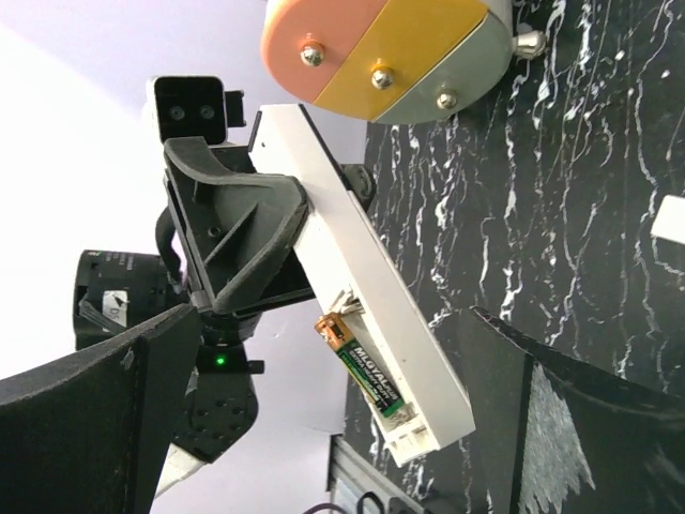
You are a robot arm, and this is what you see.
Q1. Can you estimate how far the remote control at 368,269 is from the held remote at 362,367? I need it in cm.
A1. roughly 3.5 cm

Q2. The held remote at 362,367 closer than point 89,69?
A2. yes

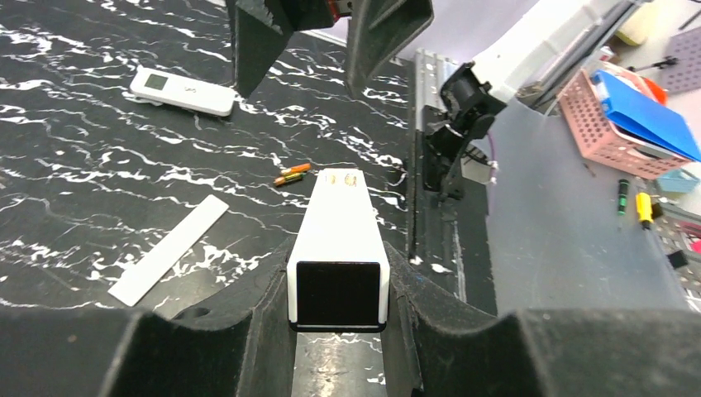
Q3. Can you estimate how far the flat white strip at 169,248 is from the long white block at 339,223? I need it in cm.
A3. roughly 32.7 cm

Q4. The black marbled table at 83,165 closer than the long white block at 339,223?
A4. no

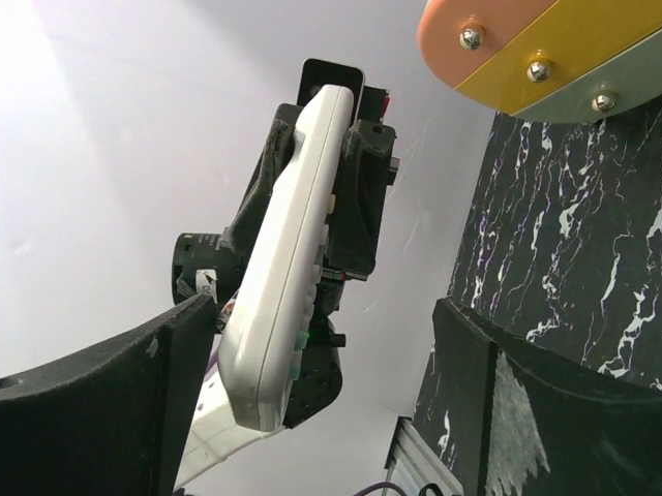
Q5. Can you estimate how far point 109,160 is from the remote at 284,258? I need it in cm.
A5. roughly 66.3 cm

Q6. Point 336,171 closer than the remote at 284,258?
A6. no

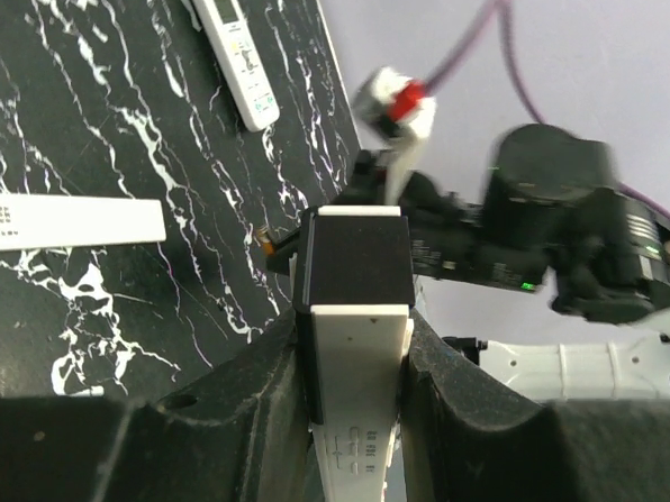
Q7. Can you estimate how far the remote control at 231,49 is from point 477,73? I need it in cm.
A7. roughly 40.0 cm

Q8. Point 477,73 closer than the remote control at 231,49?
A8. no

